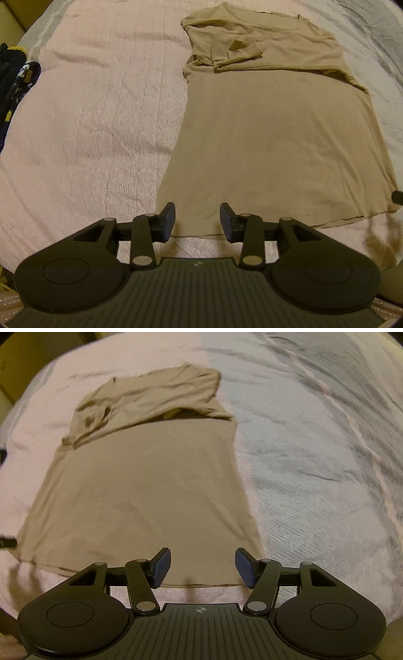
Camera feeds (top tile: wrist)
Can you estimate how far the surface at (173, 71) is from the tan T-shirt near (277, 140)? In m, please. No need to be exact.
0.20 m
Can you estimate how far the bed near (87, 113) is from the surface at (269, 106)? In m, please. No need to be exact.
0.30 m
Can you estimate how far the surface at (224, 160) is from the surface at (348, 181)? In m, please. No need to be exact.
0.20 m
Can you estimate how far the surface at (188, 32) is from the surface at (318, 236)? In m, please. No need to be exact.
0.38 m
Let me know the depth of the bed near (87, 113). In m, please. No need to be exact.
0.28 m
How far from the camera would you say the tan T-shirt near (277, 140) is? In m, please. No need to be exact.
0.24 m
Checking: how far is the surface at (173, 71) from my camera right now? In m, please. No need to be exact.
0.28 m
